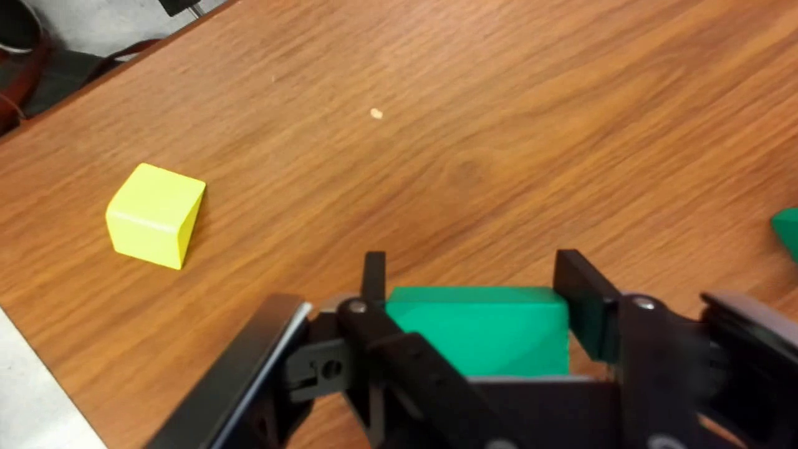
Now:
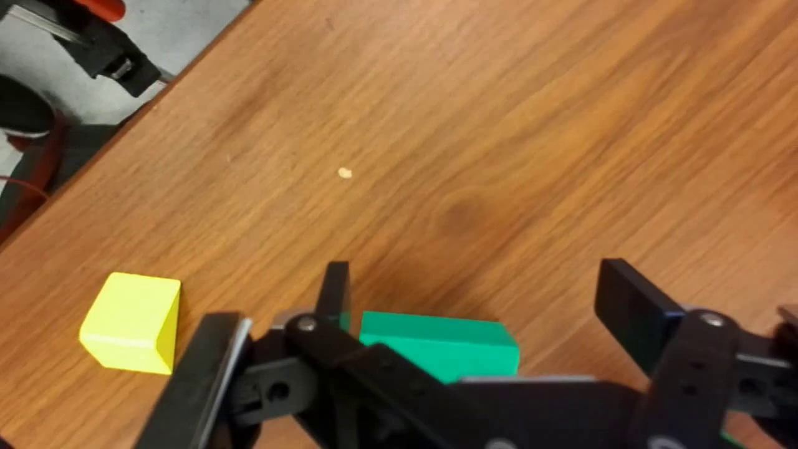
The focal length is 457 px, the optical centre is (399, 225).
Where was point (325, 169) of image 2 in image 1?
[359, 106]
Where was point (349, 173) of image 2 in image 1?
[380, 114]
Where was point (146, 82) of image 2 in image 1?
[184, 4]
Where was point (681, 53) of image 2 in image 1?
[677, 70]
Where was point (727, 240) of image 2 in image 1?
[686, 236]
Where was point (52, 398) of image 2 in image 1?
[57, 273]
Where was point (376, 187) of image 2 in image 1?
[402, 132]
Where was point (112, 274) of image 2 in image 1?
[141, 165]
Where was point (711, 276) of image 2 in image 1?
[668, 265]
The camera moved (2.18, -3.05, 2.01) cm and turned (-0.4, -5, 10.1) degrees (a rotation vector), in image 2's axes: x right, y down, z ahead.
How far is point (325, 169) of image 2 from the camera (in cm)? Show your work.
Match in image 1: (359, 106)
Lens distortion: small
Corrected for the turn = (359, 106) rotated by (0.4, 5, -10.1) degrees = (378, 109)
Disparity in y = 109 - 169 = -60 px
Pixels from centre = 109 - 225 = -116 px
Depth = (focal length * move down - pixels from centre * move ahead) / disparity = (457 * (-3.05) - (-116) * 2.01) / (-60) = (-1393.85 - (-233.16)) / (-60) = -1160.69 / (-60) = 19.3 cm
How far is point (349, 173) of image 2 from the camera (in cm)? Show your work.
Match in image 1: (380, 114)
Lens distortion: small
Corrected for the turn = (380, 114) rotated by (0.4, 5, -10.1) degrees = (400, 112)
Disparity in y = 112 - 173 = -61 px
Pixels from centre = 112 - 225 = -113 px
Depth = (focal length * move down - pixels from centre * move ahead) / disparity = (457 * (-3.05) - (-113) * 2.01) / (-61) = (-1393.85 - (-227.13)) / (-61) = -1166.72 / (-61) = 19.1 cm
